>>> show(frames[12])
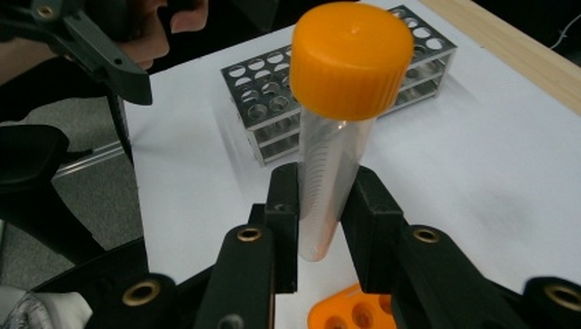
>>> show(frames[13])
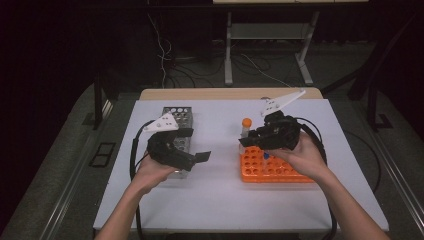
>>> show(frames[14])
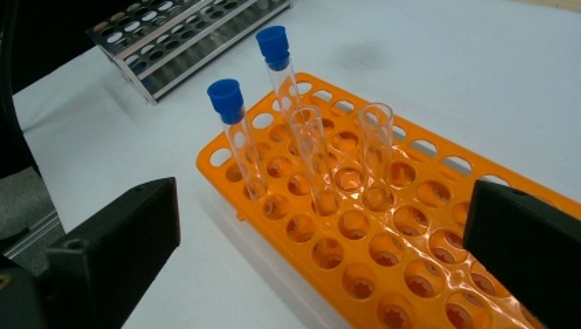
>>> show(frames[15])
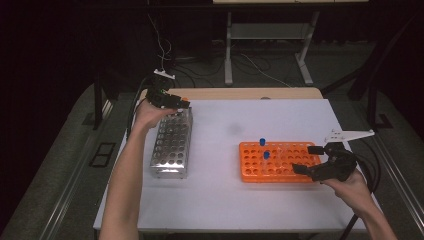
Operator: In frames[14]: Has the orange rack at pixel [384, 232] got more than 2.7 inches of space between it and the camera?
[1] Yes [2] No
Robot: 1
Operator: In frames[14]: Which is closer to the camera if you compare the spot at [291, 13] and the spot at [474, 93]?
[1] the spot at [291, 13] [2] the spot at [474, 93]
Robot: 2
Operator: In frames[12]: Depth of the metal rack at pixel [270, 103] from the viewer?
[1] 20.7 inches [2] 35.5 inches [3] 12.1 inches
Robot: 3
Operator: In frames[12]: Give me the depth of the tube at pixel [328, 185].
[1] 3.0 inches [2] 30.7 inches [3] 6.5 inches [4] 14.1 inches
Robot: 1
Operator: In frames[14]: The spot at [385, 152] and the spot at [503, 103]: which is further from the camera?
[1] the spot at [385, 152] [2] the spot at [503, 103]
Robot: 2
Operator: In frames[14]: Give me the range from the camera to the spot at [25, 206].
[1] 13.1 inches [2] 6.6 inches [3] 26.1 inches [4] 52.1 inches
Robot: 4
